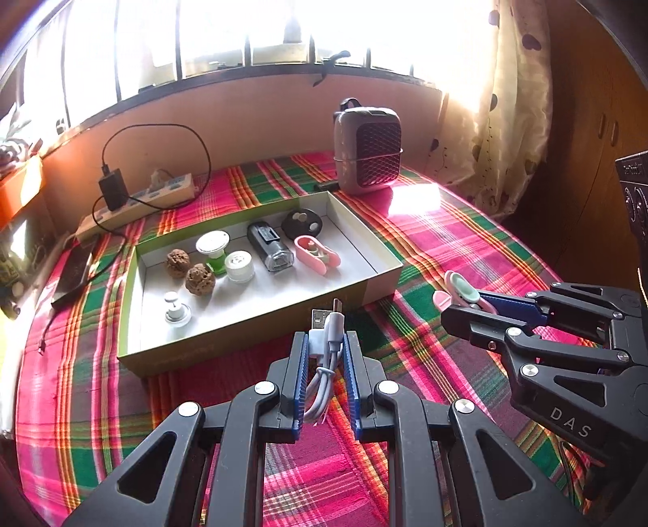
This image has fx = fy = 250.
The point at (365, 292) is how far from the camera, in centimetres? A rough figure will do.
About 20 cm
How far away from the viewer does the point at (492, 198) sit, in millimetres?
About 641 mm
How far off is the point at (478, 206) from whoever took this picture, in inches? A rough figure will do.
About 26 in
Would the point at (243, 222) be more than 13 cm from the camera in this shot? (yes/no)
Yes
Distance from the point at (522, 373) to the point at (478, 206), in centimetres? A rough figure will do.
About 78 cm
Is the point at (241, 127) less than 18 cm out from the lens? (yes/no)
No
